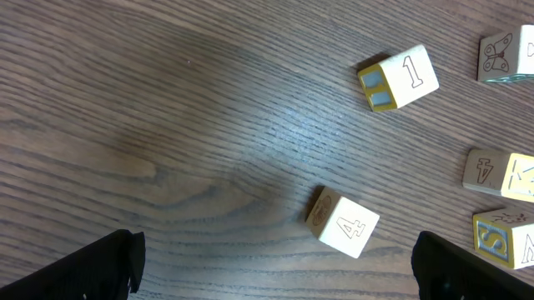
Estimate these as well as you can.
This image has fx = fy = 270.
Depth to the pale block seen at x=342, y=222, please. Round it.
16 centimeters
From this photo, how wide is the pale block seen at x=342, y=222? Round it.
4 centimeters
